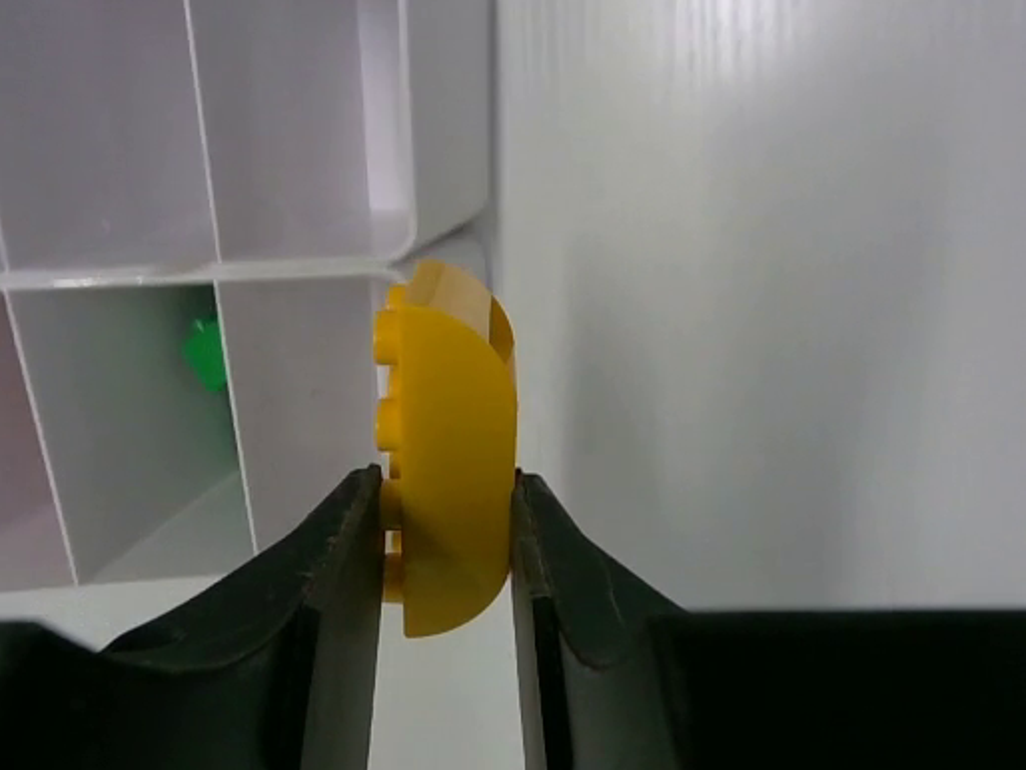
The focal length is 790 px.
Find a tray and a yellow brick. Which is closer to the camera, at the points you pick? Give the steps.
Tray: pixel (444, 52), depth ≈ 21.8 cm
Yellow brick: pixel (448, 439), depth ≈ 13.0 cm
Depths: 13.0 < 21.8
Closer to the camera: yellow brick
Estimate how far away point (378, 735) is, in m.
0.38
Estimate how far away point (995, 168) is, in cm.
22.1
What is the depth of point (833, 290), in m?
0.25
